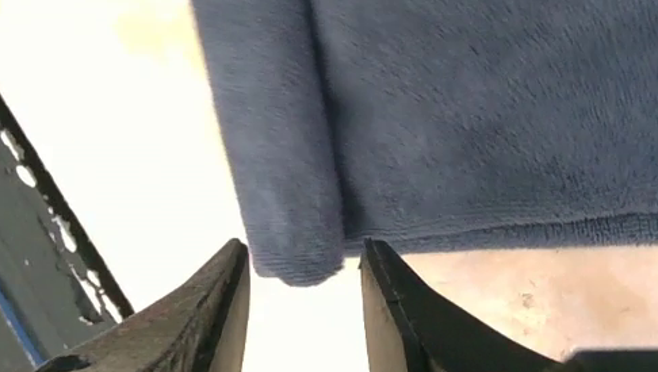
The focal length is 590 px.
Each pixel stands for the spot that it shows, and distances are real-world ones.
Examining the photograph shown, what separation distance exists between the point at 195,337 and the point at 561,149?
0.114m

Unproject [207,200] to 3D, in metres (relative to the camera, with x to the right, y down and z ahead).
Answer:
(-0.045, 0.005, 0.219)

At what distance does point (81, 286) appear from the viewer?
25.9cm

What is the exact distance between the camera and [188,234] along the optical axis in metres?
0.227

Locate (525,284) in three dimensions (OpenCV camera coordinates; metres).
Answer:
(0.058, 0.029, 0.175)

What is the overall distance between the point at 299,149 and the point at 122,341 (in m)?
0.098

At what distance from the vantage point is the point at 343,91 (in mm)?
173

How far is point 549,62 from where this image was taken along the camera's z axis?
0.157 meters

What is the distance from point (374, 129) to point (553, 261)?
0.212ft

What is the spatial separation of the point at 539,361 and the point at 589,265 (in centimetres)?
10.3

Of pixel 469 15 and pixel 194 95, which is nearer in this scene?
pixel 469 15

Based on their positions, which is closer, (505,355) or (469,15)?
(505,355)

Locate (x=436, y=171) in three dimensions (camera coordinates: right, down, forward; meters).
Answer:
(0.032, -0.005, 0.174)

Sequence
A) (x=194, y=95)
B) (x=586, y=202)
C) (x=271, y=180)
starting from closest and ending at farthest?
(x=586, y=202), (x=271, y=180), (x=194, y=95)

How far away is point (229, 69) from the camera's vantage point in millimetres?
175

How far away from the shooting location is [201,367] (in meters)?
0.087

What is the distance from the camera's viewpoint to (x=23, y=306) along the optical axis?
10.96 inches

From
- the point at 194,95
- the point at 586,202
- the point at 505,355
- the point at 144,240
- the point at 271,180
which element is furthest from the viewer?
the point at 144,240

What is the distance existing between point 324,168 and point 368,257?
0.048m

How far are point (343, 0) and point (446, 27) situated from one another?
30mm

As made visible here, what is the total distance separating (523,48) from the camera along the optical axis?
15.8 centimetres

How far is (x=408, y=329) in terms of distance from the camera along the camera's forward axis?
0.290 ft

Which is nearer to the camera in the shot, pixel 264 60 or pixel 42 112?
pixel 264 60
